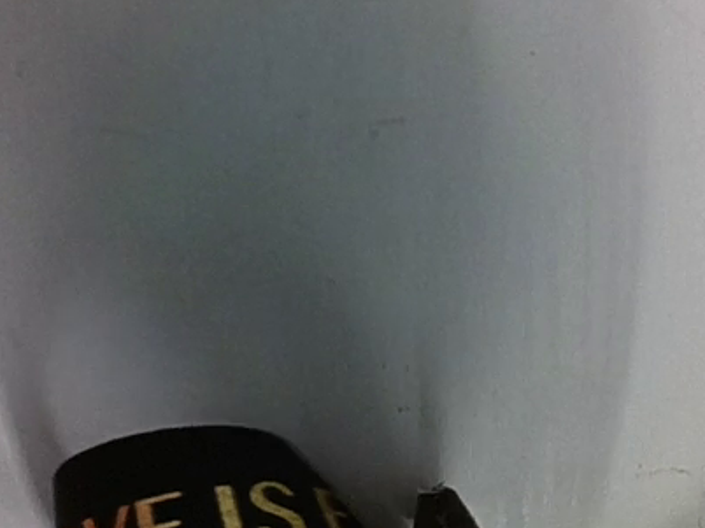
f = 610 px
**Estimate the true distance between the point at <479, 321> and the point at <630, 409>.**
Around 35 mm.

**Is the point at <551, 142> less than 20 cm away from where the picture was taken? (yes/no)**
Yes.

